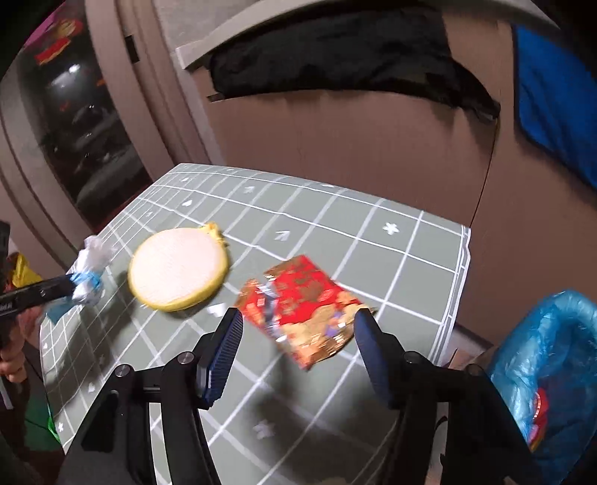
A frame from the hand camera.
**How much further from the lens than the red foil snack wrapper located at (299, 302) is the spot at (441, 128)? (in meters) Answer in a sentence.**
The offset in depth of the spot at (441, 128) relative to the red foil snack wrapper located at (299, 302) is 0.093 m.

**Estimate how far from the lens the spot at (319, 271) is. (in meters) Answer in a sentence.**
The spot at (319, 271) has a depth from the camera of 0.187 m.

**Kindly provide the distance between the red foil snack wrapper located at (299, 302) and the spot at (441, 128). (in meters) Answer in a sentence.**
The 3D distance between the red foil snack wrapper located at (299, 302) and the spot at (441, 128) comes to 0.330 m.

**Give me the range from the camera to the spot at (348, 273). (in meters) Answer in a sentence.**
The spot at (348, 273) lies at roughly 0.185 m from the camera.

